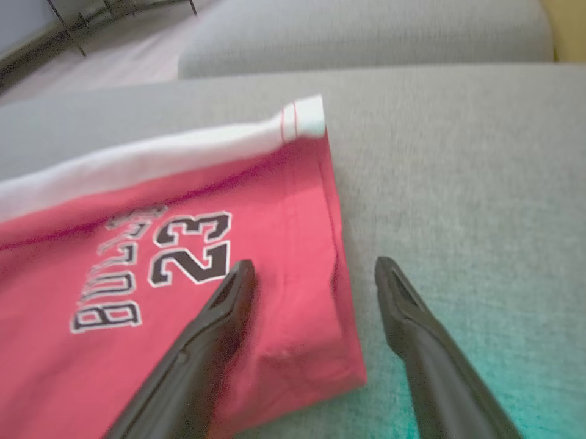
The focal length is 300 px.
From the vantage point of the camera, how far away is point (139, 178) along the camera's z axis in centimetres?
14.2

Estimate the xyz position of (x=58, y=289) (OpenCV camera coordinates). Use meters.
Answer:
(-0.097, 0.029, 0.126)

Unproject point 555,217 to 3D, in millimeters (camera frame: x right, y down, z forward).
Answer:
(105, -1, 112)

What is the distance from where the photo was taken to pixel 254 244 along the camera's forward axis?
4.60 inches

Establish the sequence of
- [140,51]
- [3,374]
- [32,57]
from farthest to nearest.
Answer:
[32,57] → [140,51] → [3,374]

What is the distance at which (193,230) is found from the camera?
0.128 m

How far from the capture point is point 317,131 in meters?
0.128

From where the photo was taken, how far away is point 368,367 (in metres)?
0.091

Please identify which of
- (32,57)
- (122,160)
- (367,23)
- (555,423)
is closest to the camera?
(555,423)

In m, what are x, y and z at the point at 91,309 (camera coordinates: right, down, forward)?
(-0.075, 0.034, 0.112)

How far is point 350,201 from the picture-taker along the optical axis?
14.0cm

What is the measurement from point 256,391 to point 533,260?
4.18 inches

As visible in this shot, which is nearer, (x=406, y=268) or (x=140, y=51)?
(x=406, y=268)

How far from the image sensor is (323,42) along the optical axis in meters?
0.419

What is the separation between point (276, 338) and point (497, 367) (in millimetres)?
68

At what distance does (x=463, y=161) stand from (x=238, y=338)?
0.427 ft

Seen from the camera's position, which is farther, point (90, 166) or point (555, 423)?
point (90, 166)

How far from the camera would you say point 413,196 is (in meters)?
0.134

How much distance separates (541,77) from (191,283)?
9.71 inches

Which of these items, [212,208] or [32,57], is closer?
[212,208]

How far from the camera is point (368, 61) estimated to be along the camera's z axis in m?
0.406

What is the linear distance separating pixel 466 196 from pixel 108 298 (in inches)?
5.95

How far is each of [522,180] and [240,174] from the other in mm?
128
